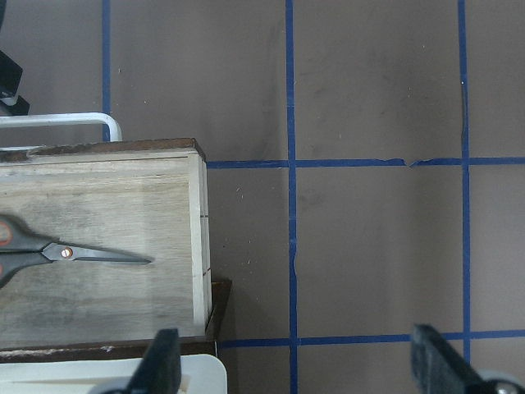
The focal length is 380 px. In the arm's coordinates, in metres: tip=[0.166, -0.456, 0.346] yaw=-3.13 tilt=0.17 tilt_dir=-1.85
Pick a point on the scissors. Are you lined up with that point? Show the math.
Scissors: at (25, 249)
Going straight down, the gripper lands at: (263, 258)
Error right in the picture ≈ -0.236 m
Error up in the picture ≈ 0.027 m
Picture right, in the arm's axes = (cos(yaw), sin(yaw)) = (cos(-3.13), sin(-3.13)) = (-1.000, -0.012)
Picture up, in the arm's axes = (-sin(yaw), cos(yaw)) = (0.012, -1.000)
Move = error right × picture right + error up × picture up = -0.236 × (-1.000, -0.012) + 0.027 × (0.012, -1.000) = (0.236, -0.024) m
Target = tip + move = (0.166, -0.456) + (0.236, -0.024) = (0.402, -0.480) m
Length of the move = √(0.236² + (-0.024)²) = 0.237 m
Lined up (within 0.02 m)? 0.237 ≥ 0.02, so no
